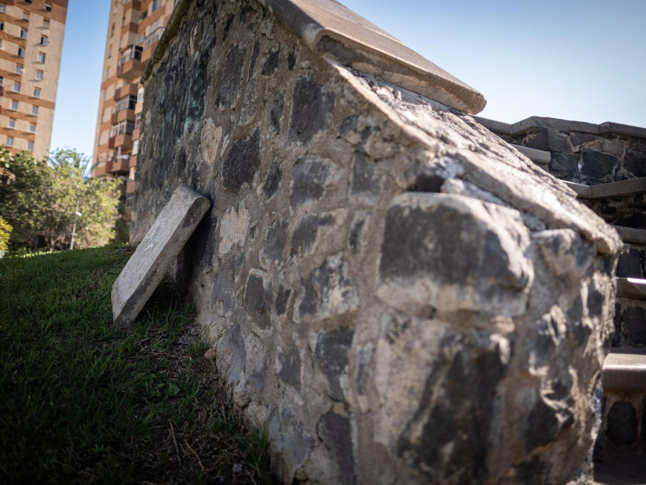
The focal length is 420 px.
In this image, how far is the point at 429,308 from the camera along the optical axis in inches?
39.8

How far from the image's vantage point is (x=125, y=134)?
2306 centimetres

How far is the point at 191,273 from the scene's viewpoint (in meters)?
2.44

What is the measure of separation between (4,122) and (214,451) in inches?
1296

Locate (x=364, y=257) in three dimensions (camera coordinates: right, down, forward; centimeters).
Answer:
(12, 4, 121)

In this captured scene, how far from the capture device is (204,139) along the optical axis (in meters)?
2.58

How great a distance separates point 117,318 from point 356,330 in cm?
154

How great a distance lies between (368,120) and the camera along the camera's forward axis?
131 cm

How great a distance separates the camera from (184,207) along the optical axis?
2315 millimetres

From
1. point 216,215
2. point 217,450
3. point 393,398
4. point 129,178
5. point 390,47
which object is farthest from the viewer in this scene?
point 129,178

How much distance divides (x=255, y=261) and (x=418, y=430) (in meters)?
0.99

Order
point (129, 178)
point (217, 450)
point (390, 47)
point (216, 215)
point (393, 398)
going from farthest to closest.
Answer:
1. point (129, 178)
2. point (216, 215)
3. point (390, 47)
4. point (217, 450)
5. point (393, 398)

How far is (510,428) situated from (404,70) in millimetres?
1309

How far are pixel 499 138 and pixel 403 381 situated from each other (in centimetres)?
127

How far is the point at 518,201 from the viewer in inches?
46.7

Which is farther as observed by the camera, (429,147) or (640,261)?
(640,261)

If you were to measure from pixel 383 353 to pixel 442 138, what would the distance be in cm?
70

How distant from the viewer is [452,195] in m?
1.06

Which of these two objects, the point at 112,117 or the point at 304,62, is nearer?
the point at 304,62

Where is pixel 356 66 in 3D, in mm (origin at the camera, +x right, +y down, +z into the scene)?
(124, -658, 1571)

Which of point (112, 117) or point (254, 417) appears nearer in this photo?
point (254, 417)

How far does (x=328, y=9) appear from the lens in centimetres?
212

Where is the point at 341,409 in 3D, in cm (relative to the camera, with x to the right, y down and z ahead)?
(5, 48, 121)
